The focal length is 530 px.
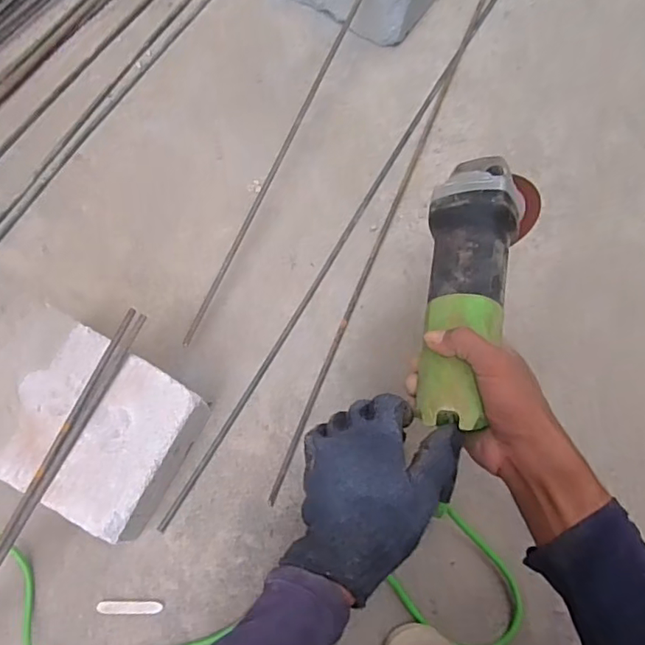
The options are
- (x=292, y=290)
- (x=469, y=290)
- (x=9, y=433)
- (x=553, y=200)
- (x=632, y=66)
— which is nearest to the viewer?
(x=469, y=290)

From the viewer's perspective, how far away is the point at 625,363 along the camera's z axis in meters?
0.67

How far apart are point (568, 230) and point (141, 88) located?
616mm

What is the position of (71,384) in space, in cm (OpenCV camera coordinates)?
(-25.0, 6.2, 50.8)

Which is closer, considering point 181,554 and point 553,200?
point 181,554

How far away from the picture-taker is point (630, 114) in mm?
793

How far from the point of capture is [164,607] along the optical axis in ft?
1.74

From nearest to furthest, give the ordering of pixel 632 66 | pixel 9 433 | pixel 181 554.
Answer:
pixel 9 433 → pixel 181 554 → pixel 632 66

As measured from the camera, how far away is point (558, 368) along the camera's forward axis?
656mm

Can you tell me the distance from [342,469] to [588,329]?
1.459 feet

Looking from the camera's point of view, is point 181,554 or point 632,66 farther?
point 632,66

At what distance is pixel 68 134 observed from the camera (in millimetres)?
732

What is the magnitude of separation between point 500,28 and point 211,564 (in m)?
0.85

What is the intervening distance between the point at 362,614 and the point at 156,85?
28.97 inches

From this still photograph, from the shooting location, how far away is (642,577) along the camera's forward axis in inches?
13.44

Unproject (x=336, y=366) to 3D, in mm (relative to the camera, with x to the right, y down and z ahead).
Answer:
(14, 54, 635)

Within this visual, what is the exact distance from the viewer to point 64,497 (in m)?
0.47

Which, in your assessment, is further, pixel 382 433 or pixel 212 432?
pixel 212 432

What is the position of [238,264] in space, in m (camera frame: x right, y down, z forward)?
(-0.108, -0.071, 0.666)

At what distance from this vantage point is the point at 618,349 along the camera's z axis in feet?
2.21

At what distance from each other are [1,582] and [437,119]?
2.581 feet

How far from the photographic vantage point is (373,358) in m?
0.64

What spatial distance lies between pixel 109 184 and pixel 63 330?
255mm
